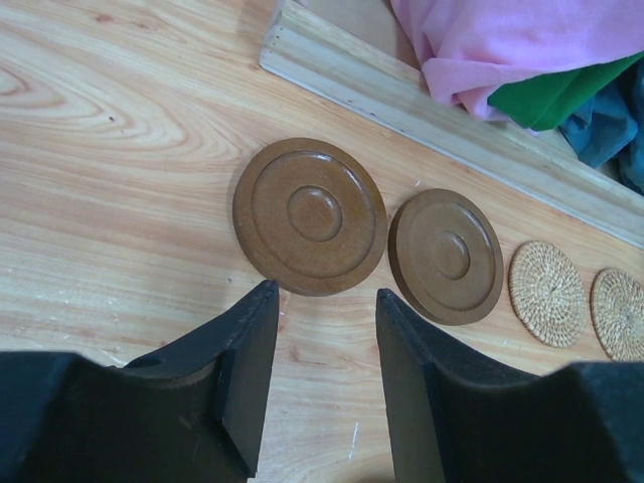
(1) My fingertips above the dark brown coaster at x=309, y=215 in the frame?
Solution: No.
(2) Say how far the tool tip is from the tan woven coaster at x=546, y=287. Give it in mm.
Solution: That's about 286 millimeters.
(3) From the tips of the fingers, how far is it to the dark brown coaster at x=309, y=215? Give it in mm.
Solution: I'd put it at 121 millimeters.
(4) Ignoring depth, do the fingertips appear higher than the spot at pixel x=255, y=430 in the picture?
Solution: Yes.
